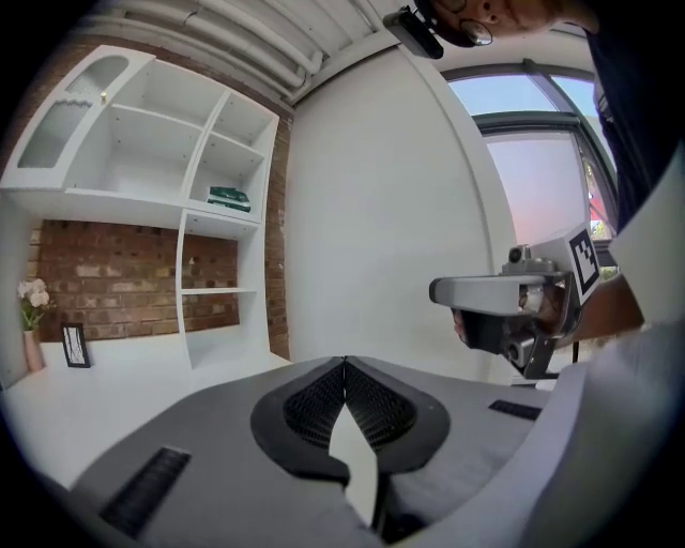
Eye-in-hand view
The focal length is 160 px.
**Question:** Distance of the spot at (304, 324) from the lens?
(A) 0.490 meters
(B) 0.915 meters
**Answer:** B

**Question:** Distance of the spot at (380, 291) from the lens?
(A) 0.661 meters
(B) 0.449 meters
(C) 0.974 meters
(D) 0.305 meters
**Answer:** A

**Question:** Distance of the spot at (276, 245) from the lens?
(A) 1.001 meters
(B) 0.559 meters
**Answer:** A

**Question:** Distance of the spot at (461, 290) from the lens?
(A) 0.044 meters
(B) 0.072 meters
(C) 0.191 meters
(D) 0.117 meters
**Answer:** D

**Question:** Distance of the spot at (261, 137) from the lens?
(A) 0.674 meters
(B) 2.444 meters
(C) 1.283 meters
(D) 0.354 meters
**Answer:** A

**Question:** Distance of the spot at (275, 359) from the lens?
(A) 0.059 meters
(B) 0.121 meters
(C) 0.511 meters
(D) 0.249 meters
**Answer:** C

